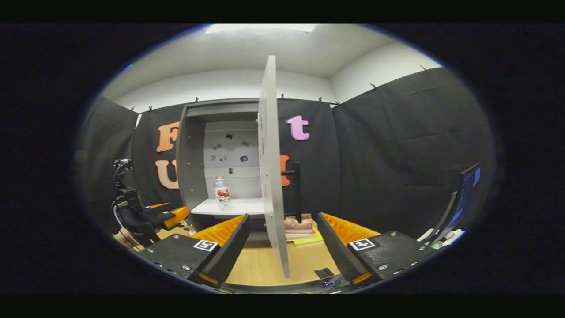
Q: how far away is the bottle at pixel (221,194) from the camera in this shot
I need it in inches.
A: approx. 23.4 inches
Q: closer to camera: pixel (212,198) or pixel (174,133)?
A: pixel (212,198)
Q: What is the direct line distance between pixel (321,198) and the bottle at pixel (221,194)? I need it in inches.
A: approx. 30.4 inches
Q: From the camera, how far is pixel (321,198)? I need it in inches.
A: approx. 42.1 inches
